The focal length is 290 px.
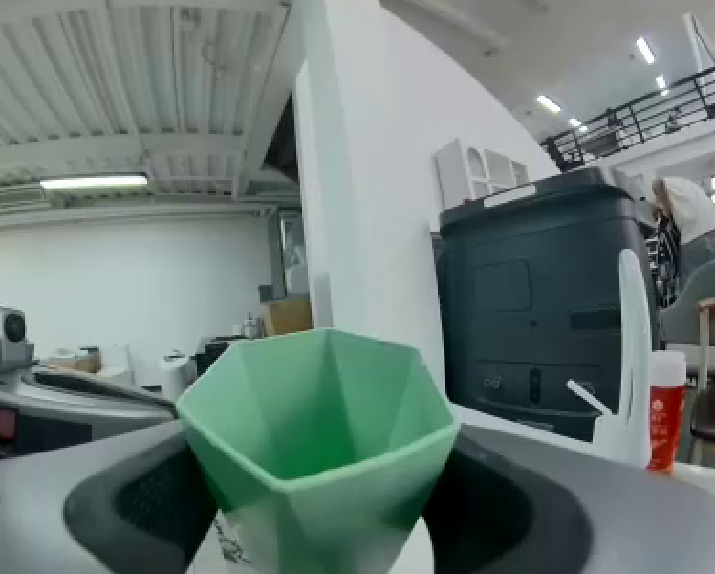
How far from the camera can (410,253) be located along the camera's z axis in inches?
30.52

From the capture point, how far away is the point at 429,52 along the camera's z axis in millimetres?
2421

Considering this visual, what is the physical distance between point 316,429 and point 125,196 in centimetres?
459.0

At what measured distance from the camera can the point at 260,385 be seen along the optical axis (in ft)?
0.354

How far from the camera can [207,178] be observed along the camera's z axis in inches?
123.97

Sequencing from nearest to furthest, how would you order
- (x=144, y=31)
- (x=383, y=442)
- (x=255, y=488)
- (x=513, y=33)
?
(x=255, y=488) < (x=383, y=442) < (x=144, y=31) < (x=513, y=33)

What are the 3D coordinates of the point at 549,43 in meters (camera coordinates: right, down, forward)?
(3.696, -4.407, 3.904)

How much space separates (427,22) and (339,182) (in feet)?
14.354

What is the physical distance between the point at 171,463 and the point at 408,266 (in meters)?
0.732

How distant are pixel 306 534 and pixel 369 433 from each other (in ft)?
0.202

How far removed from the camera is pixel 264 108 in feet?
6.691

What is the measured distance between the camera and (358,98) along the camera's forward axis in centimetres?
73.7

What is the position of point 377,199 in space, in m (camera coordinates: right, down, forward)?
(0.055, -0.226, 0.736)

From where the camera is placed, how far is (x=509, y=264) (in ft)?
2.284

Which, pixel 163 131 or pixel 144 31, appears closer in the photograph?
pixel 144 31

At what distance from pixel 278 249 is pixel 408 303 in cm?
208.0

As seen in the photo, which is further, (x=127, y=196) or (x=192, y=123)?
(x=127, y=196)

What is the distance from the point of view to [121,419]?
9.5 centimetres

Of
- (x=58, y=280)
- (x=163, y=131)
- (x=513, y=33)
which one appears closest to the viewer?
(x=163, y=131)

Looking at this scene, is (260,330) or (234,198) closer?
(260,330)

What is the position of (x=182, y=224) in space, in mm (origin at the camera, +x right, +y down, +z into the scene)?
(-2388, -851, 3482)

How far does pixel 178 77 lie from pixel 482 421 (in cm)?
270.3

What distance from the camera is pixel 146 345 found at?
124.23 inches
